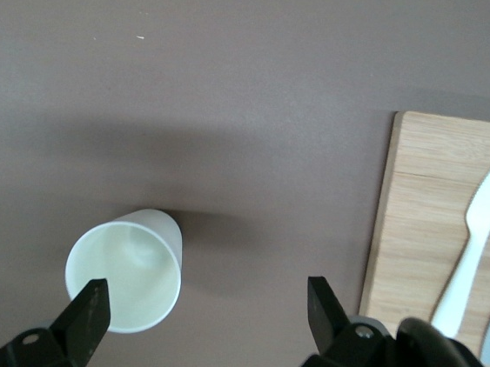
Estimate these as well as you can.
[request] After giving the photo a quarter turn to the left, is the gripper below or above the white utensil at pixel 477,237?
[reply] below
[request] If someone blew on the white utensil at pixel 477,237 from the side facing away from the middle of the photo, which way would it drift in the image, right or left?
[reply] left
